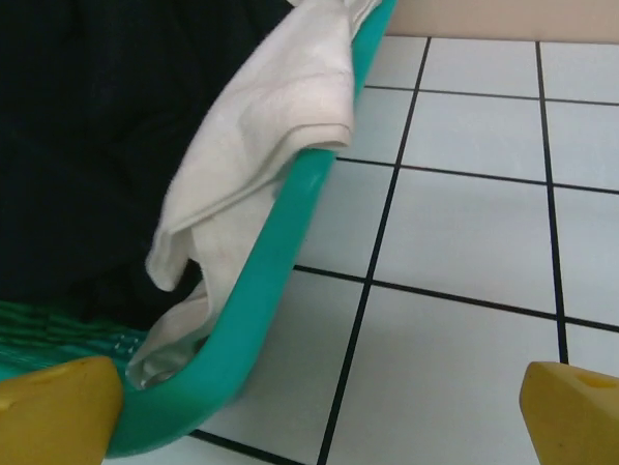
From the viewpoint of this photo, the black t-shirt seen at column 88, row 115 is 19 cm away.
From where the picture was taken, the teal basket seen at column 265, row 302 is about 11 cm away.
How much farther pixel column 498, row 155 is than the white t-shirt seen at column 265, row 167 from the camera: 14 cm.
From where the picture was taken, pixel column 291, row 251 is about 12 cm away.
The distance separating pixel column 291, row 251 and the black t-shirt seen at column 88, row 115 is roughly 14 cm.
